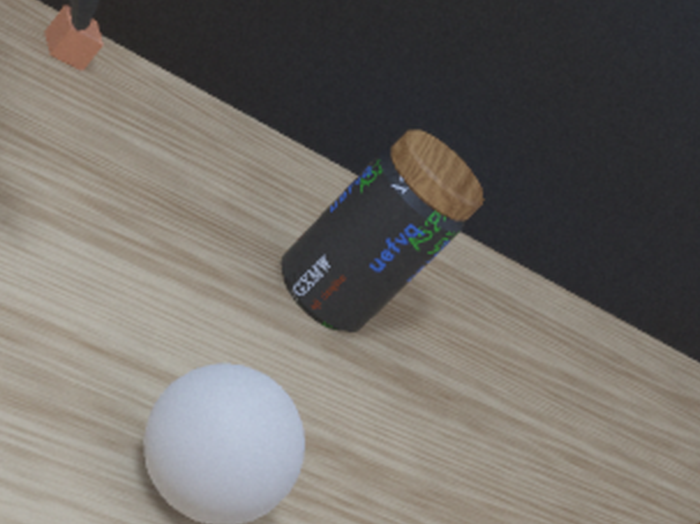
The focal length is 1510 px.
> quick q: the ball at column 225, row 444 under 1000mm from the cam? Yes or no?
Yes.
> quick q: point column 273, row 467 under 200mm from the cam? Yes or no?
No.
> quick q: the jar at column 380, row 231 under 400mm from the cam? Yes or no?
No.
